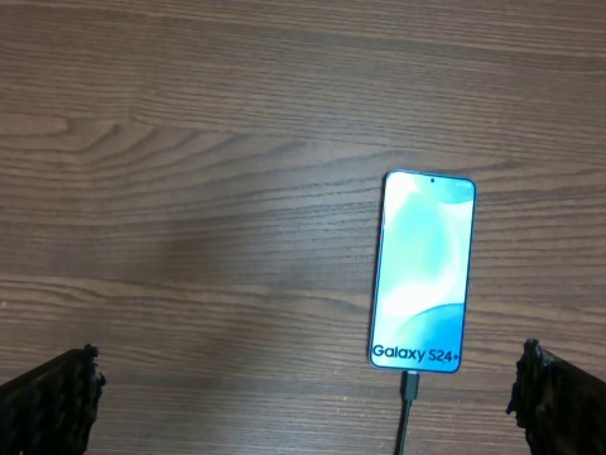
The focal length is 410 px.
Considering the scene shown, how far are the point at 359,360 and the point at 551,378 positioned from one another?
10.17 inches

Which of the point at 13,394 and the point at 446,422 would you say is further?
the point at 446,422

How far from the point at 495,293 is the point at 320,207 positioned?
163mm

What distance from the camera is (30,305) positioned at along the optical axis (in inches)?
12.01

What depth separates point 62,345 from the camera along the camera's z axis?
0.306 metres

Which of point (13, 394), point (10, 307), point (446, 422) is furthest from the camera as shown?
point (446, 422)

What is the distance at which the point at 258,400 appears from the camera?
321mm

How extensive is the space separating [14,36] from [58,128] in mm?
80

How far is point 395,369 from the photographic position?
32.5 centimetres

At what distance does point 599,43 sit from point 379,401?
0.360 meters

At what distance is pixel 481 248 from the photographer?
1.126ft

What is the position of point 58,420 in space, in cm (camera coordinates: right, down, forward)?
(-4.8, 3.8, 7.9)

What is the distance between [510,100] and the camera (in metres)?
0.351

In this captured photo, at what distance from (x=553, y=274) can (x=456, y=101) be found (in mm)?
168

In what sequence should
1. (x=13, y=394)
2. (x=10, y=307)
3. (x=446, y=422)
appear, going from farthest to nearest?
(x=446, y=422) → (x=10, y=307) → (x=13, y=394)

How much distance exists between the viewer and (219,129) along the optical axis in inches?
12.78

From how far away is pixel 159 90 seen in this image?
1.053ft

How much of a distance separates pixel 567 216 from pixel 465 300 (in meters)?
0.118

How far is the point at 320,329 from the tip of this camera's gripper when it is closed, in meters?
0.237

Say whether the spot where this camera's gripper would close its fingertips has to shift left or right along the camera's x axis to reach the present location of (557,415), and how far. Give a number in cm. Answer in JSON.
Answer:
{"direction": "right", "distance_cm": 5.3}

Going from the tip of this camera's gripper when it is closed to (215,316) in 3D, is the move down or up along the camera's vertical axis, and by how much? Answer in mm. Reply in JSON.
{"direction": "down", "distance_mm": 36}

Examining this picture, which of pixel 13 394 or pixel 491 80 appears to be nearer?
pixel 13 394

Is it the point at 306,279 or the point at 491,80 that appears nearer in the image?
the point at 306,279

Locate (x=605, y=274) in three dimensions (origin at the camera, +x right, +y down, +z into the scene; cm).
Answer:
(25.9, 4.1, 35.4)

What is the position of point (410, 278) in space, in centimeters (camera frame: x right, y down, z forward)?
(8.6, 4.1, 32.8)

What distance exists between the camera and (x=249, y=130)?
32.7 centimetres

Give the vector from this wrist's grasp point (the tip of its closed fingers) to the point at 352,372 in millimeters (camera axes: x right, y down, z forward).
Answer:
(43, 82, 234)
